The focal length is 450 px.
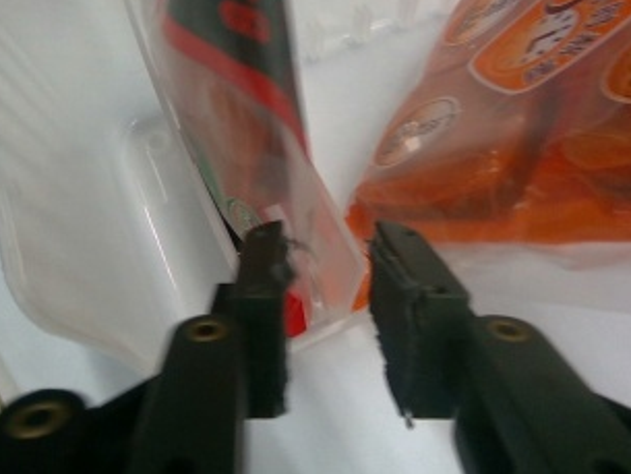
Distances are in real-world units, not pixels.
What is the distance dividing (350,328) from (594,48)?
4.52 inches

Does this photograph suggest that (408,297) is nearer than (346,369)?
Yes

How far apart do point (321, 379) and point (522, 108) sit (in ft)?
0.361

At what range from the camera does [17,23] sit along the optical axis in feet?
0.451

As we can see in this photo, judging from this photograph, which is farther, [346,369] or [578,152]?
[346,369]

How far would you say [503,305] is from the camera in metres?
0.178

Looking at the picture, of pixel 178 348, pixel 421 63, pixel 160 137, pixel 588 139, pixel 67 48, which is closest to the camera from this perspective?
pixel 178 348

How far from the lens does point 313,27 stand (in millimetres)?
211

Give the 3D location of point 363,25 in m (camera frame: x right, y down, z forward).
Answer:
(0.023, -0.104, 0.223)

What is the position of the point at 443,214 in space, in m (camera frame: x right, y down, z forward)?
(0.039, -0.007, 0.141)

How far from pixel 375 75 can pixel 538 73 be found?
10.0 cm

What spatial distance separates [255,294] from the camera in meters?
0.080

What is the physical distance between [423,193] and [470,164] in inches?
0.70

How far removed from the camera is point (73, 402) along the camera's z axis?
0.197ft

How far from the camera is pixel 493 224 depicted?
12.8 centimetres

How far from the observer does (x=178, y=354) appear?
0.217 feet

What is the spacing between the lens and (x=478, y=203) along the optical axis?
5.22 inches
